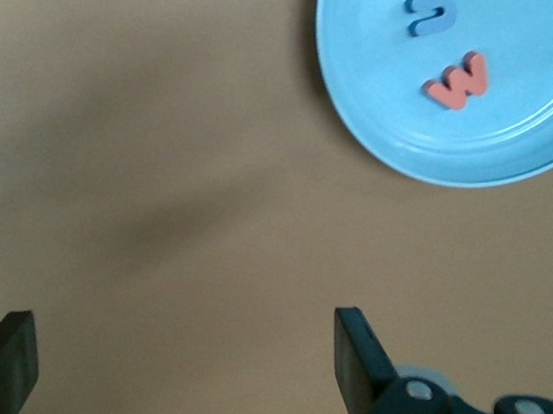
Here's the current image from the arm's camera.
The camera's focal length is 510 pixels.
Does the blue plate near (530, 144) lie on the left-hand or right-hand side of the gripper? Should be right.
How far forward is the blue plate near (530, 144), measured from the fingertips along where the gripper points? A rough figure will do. About 13 cm.
